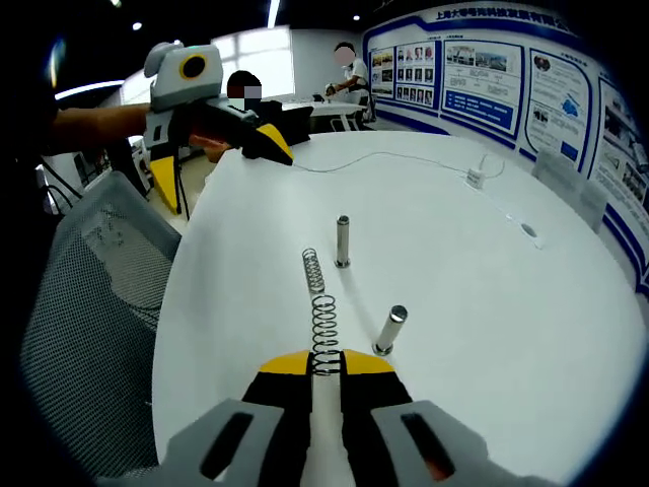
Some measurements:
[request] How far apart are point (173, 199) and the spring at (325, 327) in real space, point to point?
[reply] 0.15 m
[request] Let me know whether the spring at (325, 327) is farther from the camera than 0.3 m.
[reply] no
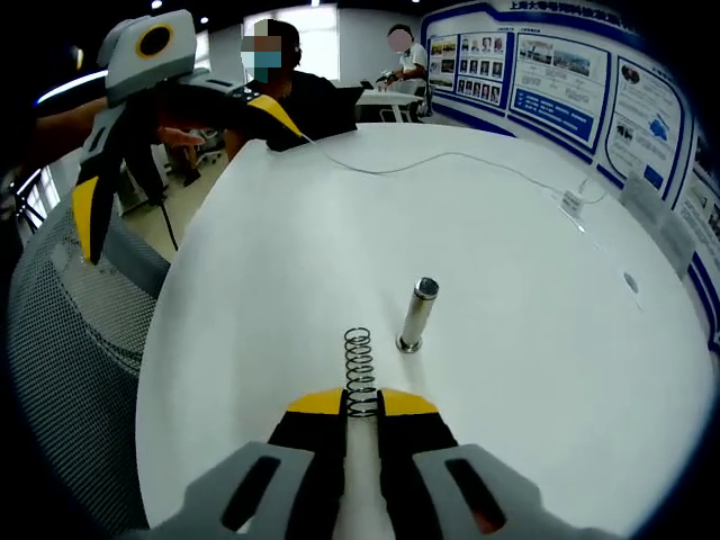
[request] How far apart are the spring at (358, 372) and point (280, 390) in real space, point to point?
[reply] 0.05 m
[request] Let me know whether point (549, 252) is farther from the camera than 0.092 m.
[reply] yes
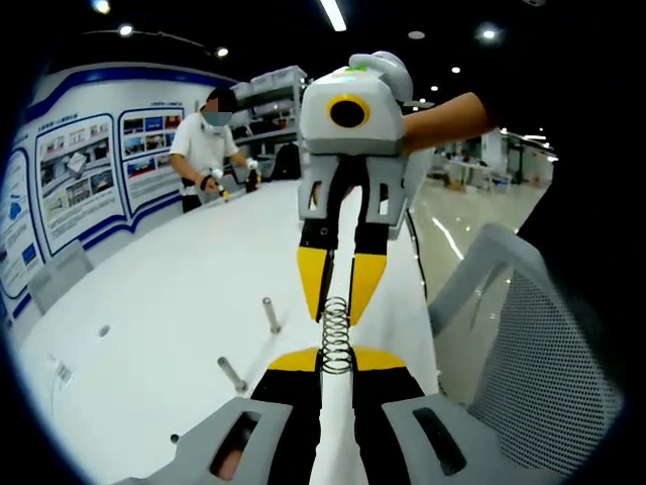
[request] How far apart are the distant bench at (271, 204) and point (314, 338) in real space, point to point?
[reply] 0.82 m
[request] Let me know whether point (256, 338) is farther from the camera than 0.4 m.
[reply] no
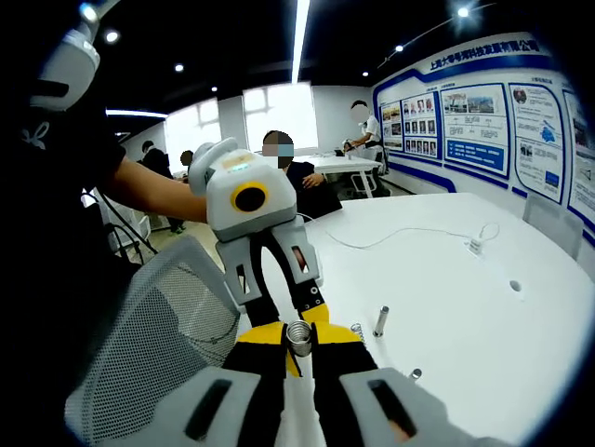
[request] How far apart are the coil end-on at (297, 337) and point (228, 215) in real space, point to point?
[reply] 0.10 m
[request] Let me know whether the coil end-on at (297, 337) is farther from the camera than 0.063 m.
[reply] yes
